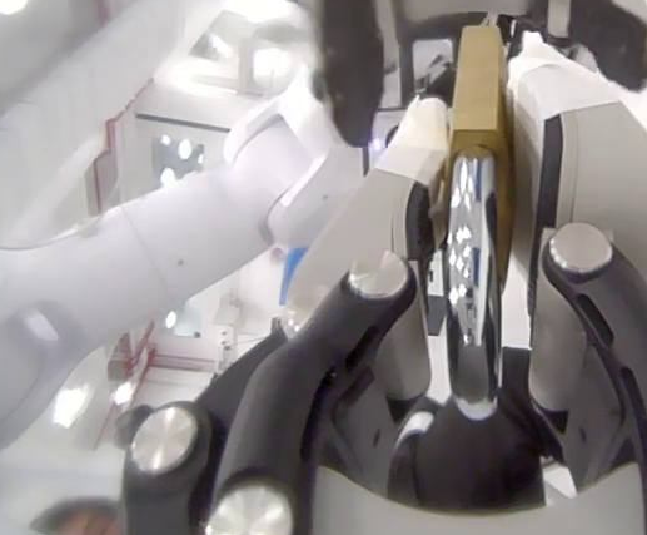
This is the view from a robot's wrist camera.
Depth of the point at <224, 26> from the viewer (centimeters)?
572.2 cm
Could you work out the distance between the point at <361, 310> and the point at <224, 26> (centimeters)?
614.4 cm
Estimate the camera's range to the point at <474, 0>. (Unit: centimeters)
18.9 cm
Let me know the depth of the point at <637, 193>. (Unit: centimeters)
7.9 cm
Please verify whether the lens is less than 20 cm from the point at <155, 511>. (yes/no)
Yes
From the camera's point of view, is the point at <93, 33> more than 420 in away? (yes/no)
No
